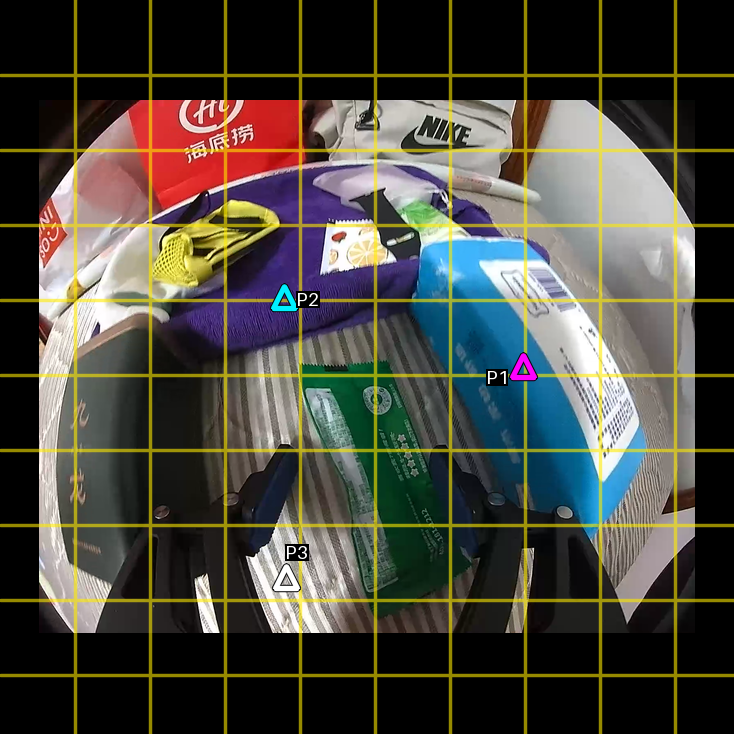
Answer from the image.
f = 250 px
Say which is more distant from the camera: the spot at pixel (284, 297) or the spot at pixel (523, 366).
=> The spot at pixel (284, 297).
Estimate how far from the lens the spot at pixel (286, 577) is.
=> About 9.3 cm.
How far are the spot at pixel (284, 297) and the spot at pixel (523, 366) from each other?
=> About 11.3 cm.
